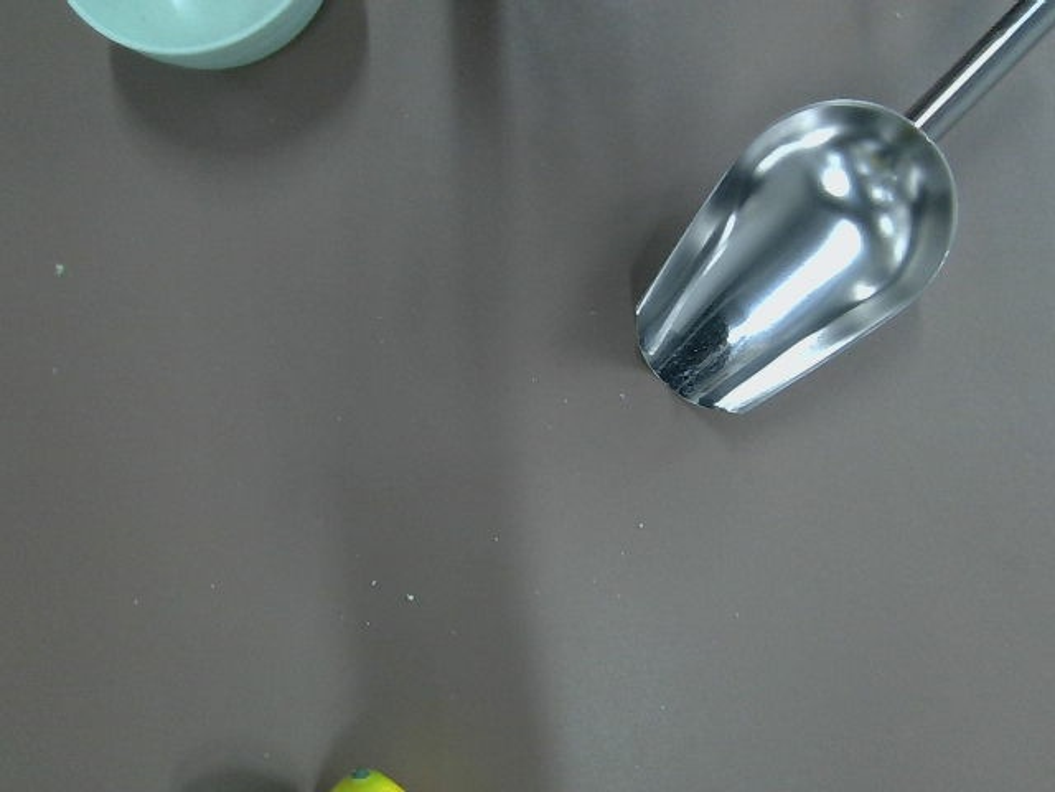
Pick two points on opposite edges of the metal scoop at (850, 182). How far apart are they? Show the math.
True span ≈ 9.3 cm
Opposite edges: (802, 109), (921, 289)
Span in the image = sqrt((921 - 802)^2 + (289 - 109)^2) = 216 px
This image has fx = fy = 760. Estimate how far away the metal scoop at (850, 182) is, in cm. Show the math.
Distance from the camera = focal length * true span / span in the image = 760 * 9.3 / 216 = 32.7 cm
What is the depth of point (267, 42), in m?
0.348
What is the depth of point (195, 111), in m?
0.390
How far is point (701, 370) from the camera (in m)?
0.354
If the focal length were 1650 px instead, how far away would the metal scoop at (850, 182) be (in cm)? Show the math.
Distance from the camera = focal length * true span / span in the image = 1650 * 9.3 / 216 = 71.0 cm
